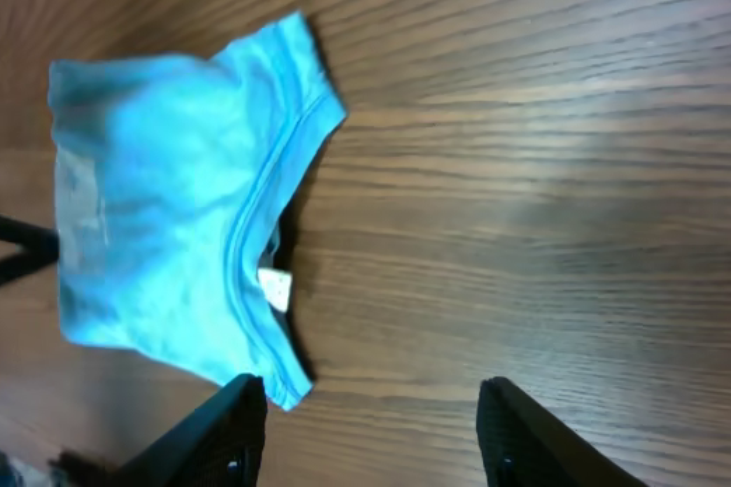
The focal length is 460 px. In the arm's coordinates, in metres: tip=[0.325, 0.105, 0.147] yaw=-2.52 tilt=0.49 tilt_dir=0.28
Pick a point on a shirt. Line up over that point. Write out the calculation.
Shirt: pixel (165, 206)
Going straight down, the gripper lands at: (513, 228)
Gap right in the image ≈ -0.210 m
Gap up in the image ≈ -0.002 m
Image right, in the arm's axes = (cos(yaw), sin(yaw)) = (cos(-2.52), sin(-2.52)) = (-0.813, -0.582)
Image up, in the arm's axes = (-sin(yaw), cos(yaw)) = (0.582, -0.813)
Move = gap right * image right + gap up * image up = -0.210 * (-0.813, -0.582) + (-0.002) * (0.582, -0.813) = (0.170, 0.124) m
Target = tip + move = (0.325, 0.105) + (0.170, 0.124) = (0.495, 0.229) m
Length of the move = sqrt(0.170^2 + 0.124^2) = 0.210 m
Lined up already (within 0.02 m)? 0.210 >= 0.02, so no
